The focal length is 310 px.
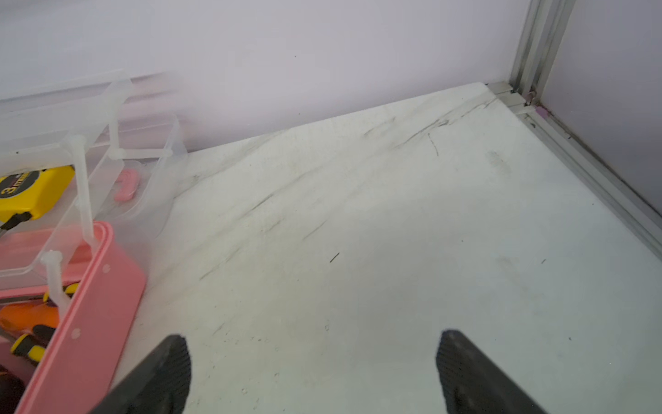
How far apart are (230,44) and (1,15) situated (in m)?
0.233

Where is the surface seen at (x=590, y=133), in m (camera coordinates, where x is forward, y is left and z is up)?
(0.334, -0.270, 0.074)

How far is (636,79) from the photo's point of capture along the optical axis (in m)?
0.278

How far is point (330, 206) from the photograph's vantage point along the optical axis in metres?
0.335

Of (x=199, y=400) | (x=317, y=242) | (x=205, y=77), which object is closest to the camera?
(x=199, y=400)

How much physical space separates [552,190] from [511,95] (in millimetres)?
152

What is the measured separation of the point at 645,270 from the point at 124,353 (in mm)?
427

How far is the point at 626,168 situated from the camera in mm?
305

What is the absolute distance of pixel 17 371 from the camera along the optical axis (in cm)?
26.4

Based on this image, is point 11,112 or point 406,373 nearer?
point 406,373

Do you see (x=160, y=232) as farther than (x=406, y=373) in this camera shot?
Yes

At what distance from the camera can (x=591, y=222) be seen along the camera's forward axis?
29.5 centimetres

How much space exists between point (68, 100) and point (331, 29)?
34.0 cm

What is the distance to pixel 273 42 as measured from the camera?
14.27 inches

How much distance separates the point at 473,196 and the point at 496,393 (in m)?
0.274

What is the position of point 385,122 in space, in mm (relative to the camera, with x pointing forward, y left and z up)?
(409, -72, 107)

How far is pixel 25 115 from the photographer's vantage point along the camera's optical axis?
35.3 cm

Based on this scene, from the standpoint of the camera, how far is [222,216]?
339 millimetres

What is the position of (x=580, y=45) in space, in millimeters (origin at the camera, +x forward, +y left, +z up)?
(319, -255, 155)

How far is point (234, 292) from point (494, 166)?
0.295m

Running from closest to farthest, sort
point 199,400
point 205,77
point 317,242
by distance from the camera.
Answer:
point 199,400 < point 317,242 < point 205,77

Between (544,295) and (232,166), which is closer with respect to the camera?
(544,295)

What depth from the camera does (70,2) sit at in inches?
11.29
